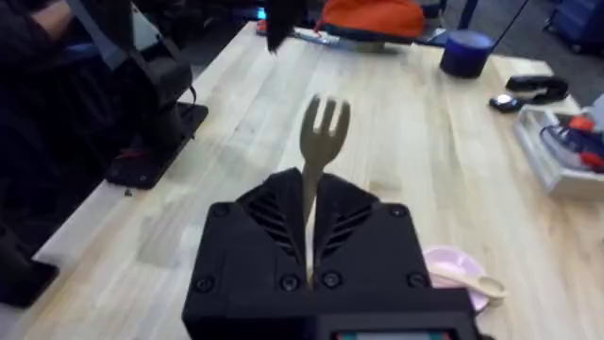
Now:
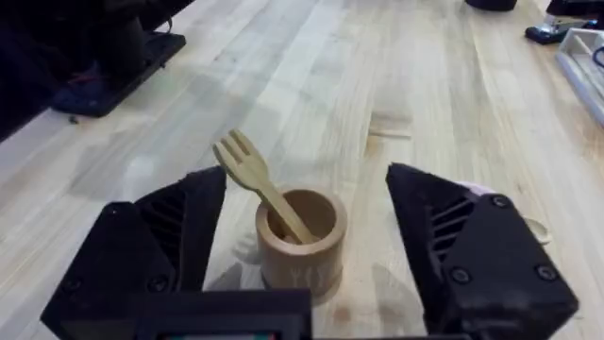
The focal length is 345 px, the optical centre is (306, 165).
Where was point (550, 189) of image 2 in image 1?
[508, 250]
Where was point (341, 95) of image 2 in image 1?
[344, 165]
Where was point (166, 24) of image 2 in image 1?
[191, 94]
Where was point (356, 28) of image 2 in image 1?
[350, 96]
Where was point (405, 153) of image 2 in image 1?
hidden
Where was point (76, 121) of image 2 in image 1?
[130, 194]
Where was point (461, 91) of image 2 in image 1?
[439, 160]
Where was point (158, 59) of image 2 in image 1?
[189, 131]
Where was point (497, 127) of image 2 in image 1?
[468, 194]
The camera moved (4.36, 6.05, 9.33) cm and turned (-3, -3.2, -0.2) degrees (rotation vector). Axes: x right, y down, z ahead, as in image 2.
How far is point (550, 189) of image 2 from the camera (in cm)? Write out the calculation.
In image 1: (508, 250)
Lens distortion: small
Without the rotation = (508, 250) rotated by (3, 3.2, 0.2) degrees = (532, 234)
Parallax in y = 234 - 189 = 45 px
Pixels from centre = 234 - 165 = 69 px
Depth = (focal length * move down - pixels from centre * move ahead) / parallax = (345 * 6.05 - 69 * 9.33) / 45 = (2087.25 - 643.77) / 45 = 1443.48 / 45 = 32.1 cm
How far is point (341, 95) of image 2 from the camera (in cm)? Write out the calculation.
In image 1: (344, 165)
Lens distortion: small
Without the rotation = (344, 165) rotated by (3, 3.2, 0.2) degrees = (364, 147)
Parallax in y = 147 - 95 = 52 px
Pixels from centre = 147 - 165 = -18 px
Depth = (focal length * move down - pixels from centre * move ahead) / parallax = (345 * 6.05 - (-18) * 9.33) / 52 = (2087.25 - (-167.94)) / 52 = 2255.19 / 52 = 43.4 cm
